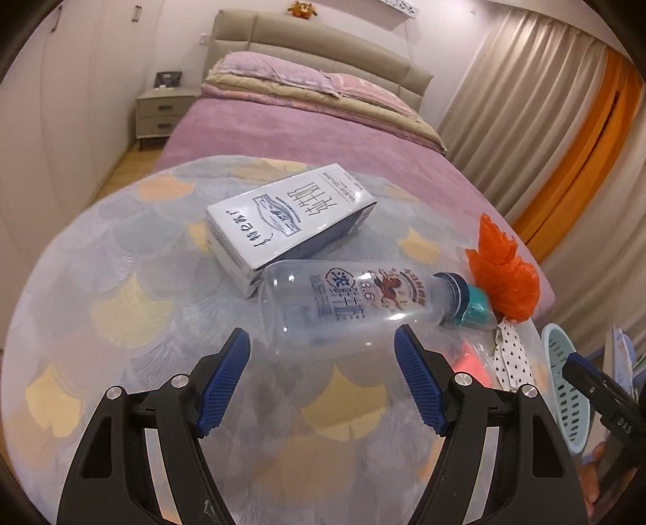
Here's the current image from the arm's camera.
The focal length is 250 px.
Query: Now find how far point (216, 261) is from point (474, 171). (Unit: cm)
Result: Around 239.5 cm.
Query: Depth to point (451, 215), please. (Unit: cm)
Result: Around 85.2 cm.
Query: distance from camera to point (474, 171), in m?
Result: Around 1.856 m.
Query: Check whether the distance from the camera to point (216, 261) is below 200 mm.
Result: Yes.
